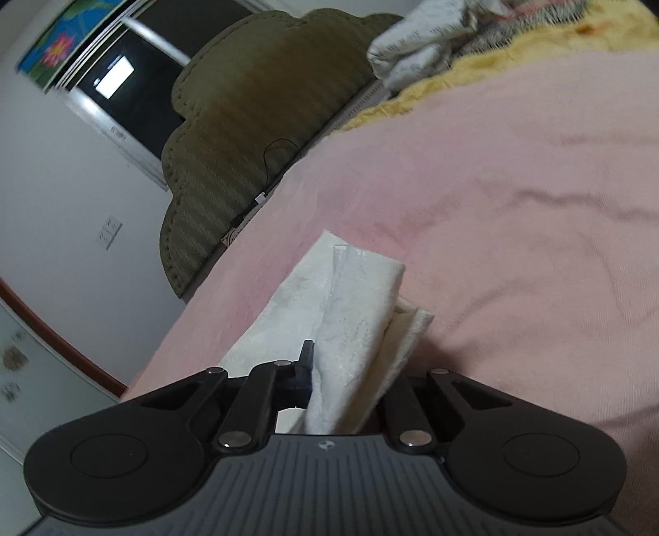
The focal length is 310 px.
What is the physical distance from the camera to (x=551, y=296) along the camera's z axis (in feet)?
0.305

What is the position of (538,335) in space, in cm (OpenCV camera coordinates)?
(7.5, 2.0, 8.9)

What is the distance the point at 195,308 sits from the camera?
2.246 ft

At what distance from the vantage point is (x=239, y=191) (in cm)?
143.6

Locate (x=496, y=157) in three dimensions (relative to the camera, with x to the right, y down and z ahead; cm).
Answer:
(10.9, -7.8, 16.5)

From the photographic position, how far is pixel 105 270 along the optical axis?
1.360 metres

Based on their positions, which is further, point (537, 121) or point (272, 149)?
point (272, 149)

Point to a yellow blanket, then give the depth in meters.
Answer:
(473, 70), 0.329 meters

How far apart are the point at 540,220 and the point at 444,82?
16.17 inches

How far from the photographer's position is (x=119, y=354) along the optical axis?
1.496 metres

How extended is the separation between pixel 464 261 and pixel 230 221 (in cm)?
146.3

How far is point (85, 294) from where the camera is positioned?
4.430 ft

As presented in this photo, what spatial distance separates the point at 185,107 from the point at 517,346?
163.4 cm

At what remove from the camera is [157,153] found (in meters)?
1.323

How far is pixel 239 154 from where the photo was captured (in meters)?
1.384

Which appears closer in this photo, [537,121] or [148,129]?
[537,121]

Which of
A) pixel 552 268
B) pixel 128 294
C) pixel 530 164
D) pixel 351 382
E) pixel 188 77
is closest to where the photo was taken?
pixel 351 382

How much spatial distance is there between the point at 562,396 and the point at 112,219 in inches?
69.79
